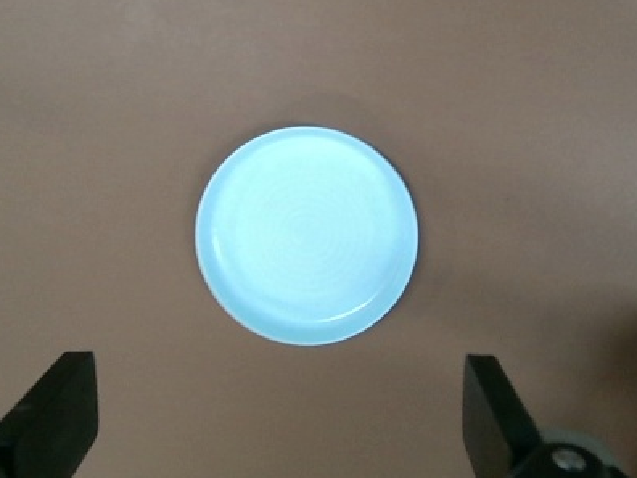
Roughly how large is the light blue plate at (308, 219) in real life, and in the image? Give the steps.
Physical size ≈ 18.5 cm
Edge pixels: (197, 236), (417, 236)
Size in the image = 417 − 197 = 220 px
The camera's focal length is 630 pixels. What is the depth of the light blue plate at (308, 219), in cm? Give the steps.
Distance = focal length × physical size ÷ size in the image = 630 × 18.5 ÷ 220 = 53.0 cm
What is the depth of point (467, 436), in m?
0.148
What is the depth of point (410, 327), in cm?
54.0
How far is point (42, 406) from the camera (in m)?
0.123
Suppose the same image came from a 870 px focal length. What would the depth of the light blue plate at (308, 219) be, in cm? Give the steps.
Distance = focal length × physical size ÷ size in the image = 870 × 18.5 ÷ 220 = 73.2 cm
